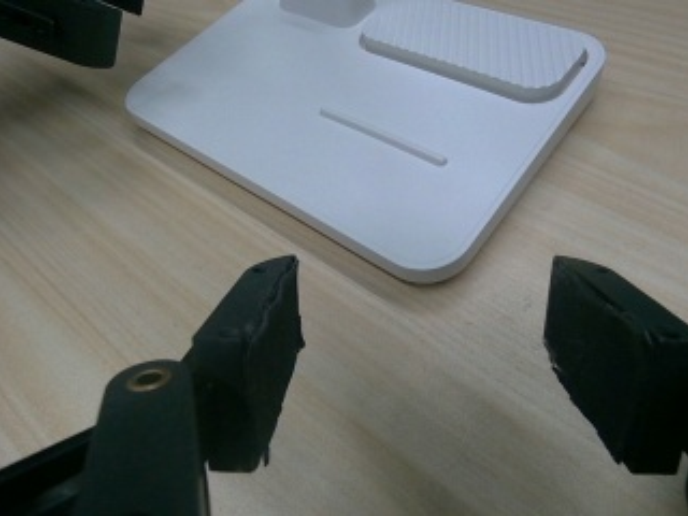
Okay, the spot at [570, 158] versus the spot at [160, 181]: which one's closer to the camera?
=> spot at [570, 158]
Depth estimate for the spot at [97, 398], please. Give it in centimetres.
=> 14.3
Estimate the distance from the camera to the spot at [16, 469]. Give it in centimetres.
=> 6.3
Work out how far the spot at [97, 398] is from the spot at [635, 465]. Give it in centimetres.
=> 13.9
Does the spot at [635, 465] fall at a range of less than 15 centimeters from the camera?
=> Yes
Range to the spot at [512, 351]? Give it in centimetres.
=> 12.8
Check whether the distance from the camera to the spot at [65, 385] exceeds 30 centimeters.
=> No
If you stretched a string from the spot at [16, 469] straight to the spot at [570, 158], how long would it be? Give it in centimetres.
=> 17.1
